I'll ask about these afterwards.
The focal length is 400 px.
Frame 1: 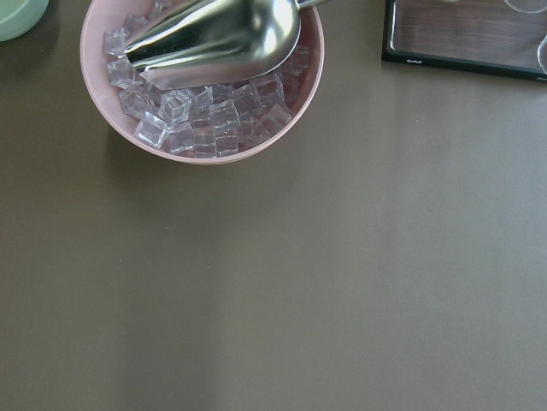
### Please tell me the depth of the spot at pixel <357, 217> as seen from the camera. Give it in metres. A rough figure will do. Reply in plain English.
0.41 m, roughly.

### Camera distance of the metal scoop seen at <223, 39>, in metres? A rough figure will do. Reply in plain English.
Looks like 0.32 m.

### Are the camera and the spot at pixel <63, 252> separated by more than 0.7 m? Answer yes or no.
no

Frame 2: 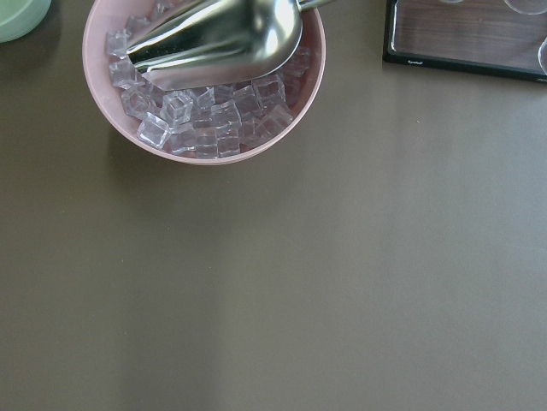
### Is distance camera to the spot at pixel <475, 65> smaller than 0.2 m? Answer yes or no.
no

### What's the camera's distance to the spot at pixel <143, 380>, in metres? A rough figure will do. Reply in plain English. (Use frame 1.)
0.37 m.

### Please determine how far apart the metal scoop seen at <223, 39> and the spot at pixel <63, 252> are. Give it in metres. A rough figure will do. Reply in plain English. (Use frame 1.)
Looks like 0.26 m.

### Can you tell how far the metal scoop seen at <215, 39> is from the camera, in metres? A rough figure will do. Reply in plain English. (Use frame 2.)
Its depth is about 0.32 m.

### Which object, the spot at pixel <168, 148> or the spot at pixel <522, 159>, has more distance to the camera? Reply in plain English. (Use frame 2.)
The spot at pixel <522, 159>, by depth.

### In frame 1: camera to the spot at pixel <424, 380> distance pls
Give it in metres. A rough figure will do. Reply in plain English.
It's about 0.39 m away.

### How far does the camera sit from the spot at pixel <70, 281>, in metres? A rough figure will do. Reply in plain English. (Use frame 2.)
About 0.39 m from the camera.

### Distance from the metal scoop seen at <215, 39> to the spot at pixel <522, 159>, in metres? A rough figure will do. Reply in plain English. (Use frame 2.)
About 0.34 m.

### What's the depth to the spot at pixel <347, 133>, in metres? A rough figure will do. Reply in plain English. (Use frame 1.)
It's 0.42 m away.

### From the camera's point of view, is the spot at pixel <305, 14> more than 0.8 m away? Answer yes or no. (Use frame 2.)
no

